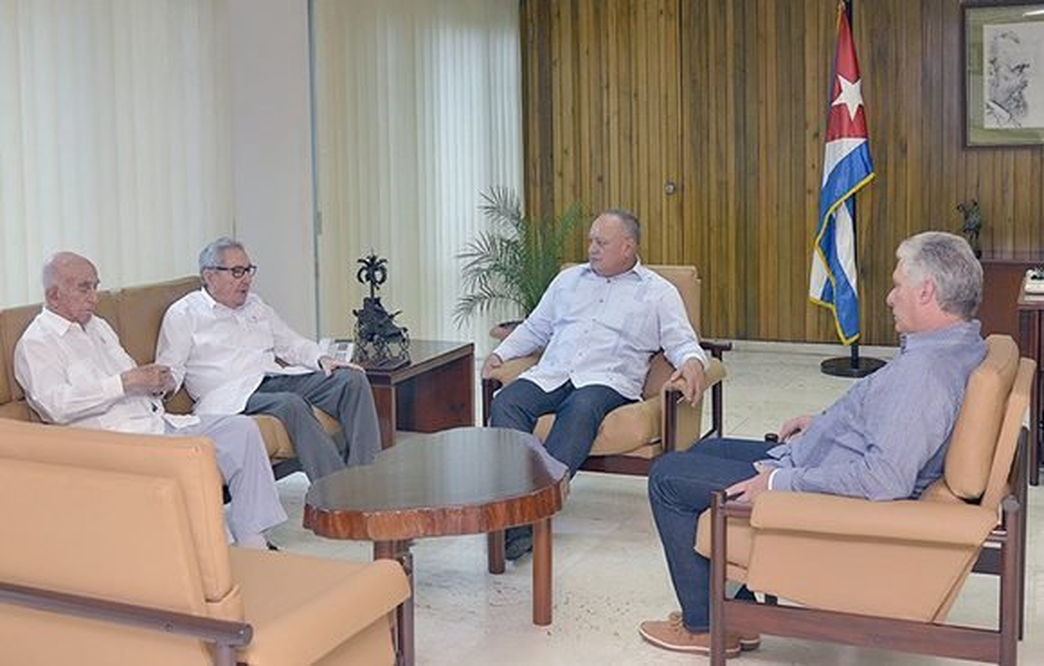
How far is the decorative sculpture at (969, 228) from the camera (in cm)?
846.1
